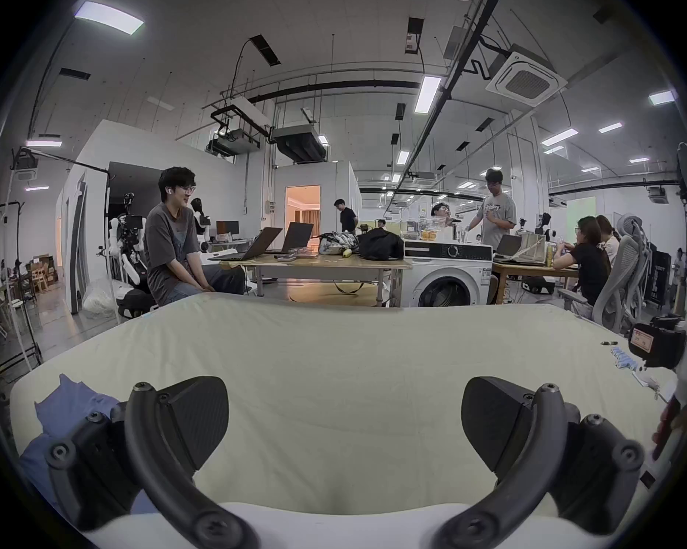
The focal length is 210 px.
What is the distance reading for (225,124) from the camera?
12.085ft

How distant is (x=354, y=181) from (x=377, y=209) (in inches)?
58.06

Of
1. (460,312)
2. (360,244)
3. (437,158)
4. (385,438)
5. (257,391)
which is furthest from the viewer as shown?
(437,158)

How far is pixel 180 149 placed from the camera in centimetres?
318.0

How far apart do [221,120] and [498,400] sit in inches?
234.53

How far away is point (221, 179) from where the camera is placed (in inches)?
181.25

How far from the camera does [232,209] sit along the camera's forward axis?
5.070 m

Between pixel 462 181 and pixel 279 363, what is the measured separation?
9306 millimetres

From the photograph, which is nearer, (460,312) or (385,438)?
(385,438)

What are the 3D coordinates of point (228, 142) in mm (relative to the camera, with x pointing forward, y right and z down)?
(4145, -2925, -3378)

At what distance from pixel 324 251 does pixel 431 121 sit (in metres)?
4.674

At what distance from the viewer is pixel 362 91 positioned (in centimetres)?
444.2

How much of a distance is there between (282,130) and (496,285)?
539.8 centimetres

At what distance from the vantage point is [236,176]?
510.5 centimetres

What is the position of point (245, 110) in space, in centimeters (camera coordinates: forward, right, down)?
(294.6, -187.3, -316.0)

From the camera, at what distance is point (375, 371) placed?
42.6cm

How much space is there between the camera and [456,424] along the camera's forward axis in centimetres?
25.3

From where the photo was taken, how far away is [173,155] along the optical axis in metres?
3.024

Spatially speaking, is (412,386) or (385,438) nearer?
(385,438)

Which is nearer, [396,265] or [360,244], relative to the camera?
[396,265]

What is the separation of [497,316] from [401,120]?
7.496m

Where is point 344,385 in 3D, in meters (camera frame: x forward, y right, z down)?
(0.377, 0.003, 0.219)

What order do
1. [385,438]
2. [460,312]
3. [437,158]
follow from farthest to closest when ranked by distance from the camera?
[437,158] → [460,312] → [385,438]
